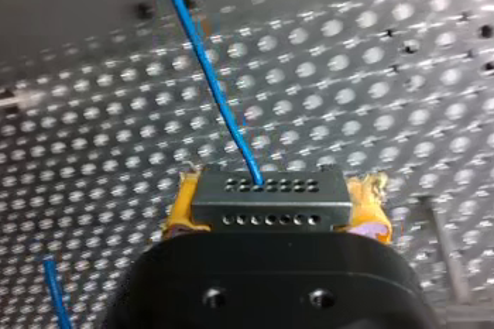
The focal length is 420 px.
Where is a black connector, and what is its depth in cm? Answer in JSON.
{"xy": [271, 192], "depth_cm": 11.8}
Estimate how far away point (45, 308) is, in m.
0.38
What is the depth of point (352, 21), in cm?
24.4
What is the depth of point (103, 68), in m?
0.29
